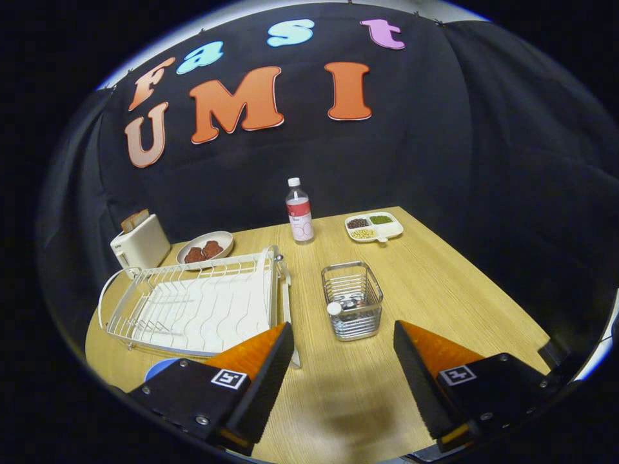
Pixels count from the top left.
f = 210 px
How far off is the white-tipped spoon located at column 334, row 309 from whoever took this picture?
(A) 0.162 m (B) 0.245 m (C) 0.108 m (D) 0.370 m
(B) 0.245 m
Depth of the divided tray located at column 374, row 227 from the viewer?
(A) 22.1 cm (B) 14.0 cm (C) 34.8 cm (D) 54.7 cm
(D) 54.7 cm
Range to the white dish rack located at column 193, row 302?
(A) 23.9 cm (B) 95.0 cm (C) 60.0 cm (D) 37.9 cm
(D) 37.9 cm
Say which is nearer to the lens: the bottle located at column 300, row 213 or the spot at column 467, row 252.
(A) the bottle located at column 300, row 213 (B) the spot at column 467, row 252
(A) the bottle located at column 300, row 213
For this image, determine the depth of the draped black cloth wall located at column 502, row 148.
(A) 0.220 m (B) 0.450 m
(B) 0.450 m
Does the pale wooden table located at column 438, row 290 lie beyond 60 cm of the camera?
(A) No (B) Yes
(A) No
